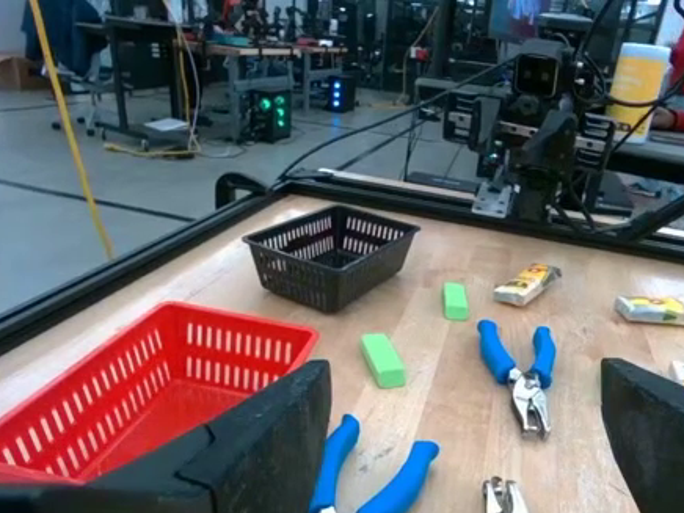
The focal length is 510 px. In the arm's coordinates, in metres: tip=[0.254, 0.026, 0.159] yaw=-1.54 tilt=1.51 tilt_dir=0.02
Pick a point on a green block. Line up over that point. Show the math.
Green block: pixel (382, 360)
Where the gripper would land: below the image
Offset right in the image ≈ -0.017 m
Offset up in the image ≈ 0.247 m
Image right, in the arm's axes = (cos(yaw), sin(yaw)) = (cos(-1.54), sin(-1.54)) = (0.031, -1.000)
Image up, in the arm's axes = (-sin(yaw), cos(yaw)) = (1.000, 0.031)
Move = offset right × image right + offset up × image up = -0.017 × (0.031, -1.000) + 0.247 × (1.000, 0.031) = (0.246, 0.025) m
New position = tip + move = (0.254, 0.026) + (0.246, 0.025) = (0.500, 0.051) m
Length of the move = √(0.246² + 0.025²) = 0.247 m
Lined up before the move (within 0.02 m)? 0.247 ≥ 0.02, so no
